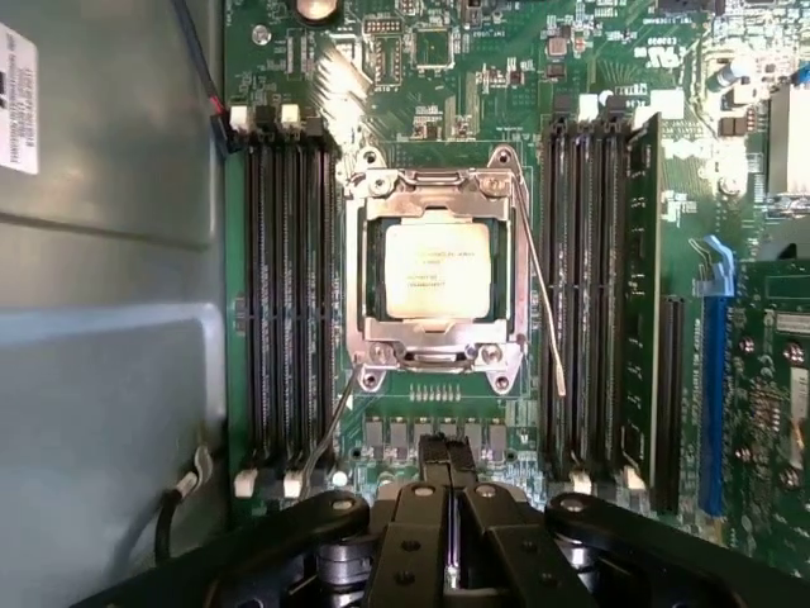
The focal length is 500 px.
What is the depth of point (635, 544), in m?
0.087
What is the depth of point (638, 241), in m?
0.188
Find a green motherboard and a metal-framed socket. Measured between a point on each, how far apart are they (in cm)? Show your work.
Green motherboard: pixel (430, 75), depth ~ 20.6 cm
Metal-framed socket: pixel (438, 354), depth ~ 20.4 cm
Difference across the image ~ 11.6 cm
Depth difference = 20.6 - 20.4 = 0.2 cm
Straight-line distance = sqrt(difference across the image**2 + depth difference**2) = sqrt(11.6**2 + 0.2**2) = 11.6 cm
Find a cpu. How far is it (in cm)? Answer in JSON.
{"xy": [438, 266], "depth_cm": 20.1}
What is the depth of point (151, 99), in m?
0.160
